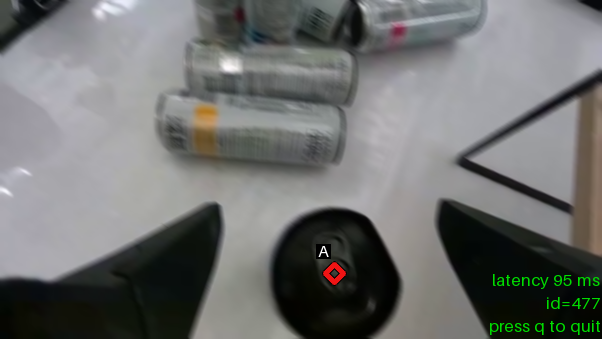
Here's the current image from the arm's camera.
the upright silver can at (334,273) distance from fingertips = 1.0 inches
